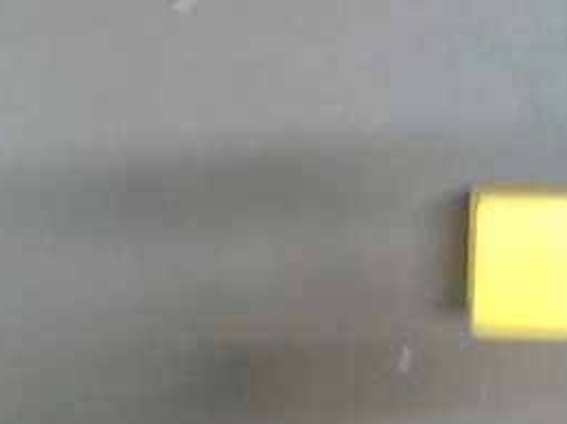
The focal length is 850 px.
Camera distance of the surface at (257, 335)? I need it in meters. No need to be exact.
0.36
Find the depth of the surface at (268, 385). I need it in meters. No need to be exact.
0.36
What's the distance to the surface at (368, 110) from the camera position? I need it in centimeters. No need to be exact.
34
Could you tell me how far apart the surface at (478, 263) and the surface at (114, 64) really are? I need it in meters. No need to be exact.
0.17
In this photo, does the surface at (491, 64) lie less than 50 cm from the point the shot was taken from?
Yes.
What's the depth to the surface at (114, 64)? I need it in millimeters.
361
